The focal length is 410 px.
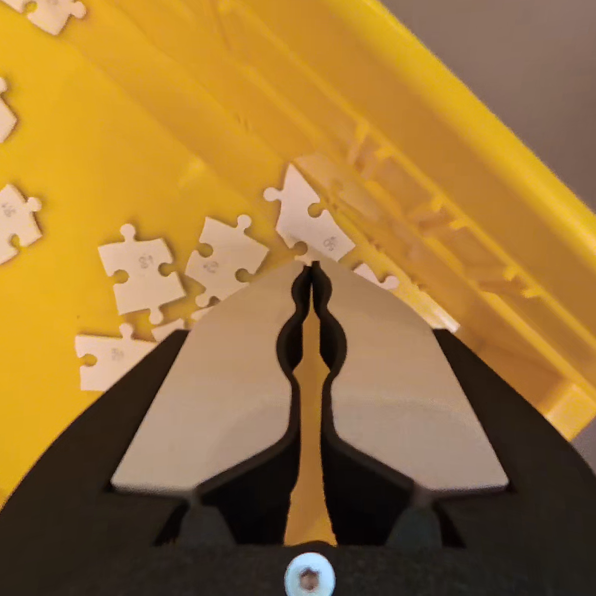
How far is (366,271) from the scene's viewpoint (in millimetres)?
165

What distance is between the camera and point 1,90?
16.3cm

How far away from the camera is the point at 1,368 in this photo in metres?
0.177

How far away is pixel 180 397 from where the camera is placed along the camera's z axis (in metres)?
0.079

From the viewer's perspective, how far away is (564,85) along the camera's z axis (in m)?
0.156

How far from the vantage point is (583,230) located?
0.065m

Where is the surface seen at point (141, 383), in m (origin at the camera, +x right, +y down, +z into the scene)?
(-0.030, 0.017, 0.083)

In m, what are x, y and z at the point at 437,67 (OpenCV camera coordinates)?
(0.022, -0.037, 0.064)

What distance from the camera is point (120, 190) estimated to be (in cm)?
16.7

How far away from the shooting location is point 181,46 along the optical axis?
0.139 m

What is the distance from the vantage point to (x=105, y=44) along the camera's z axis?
0.162m

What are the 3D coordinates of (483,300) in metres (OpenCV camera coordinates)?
(0.056, 0.001, 0.120)
